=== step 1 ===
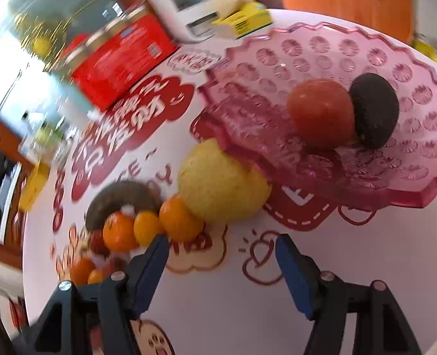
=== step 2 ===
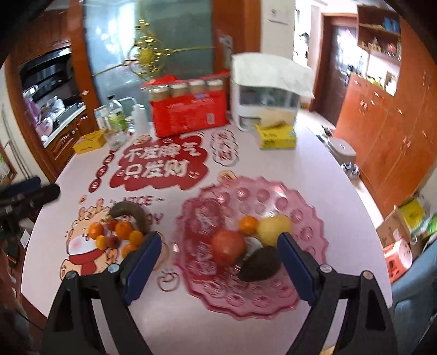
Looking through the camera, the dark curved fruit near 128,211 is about 356 mm away.
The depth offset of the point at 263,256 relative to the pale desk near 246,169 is -221 mm.
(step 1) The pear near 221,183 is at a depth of 122 mm.
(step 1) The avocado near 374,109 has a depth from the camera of 120 mm.
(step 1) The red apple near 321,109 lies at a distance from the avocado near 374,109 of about 57 mm.
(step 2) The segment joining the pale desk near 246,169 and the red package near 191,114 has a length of 297 mm.
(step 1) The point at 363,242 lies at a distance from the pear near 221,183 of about 125 mm.
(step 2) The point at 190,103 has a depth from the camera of 536 mm.
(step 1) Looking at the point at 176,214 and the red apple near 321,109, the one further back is the point at 176,214.
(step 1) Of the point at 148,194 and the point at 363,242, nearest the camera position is the point at 363,242.
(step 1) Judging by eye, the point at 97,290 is 65 mm from the camera.
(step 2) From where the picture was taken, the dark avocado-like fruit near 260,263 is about 248 mm away.
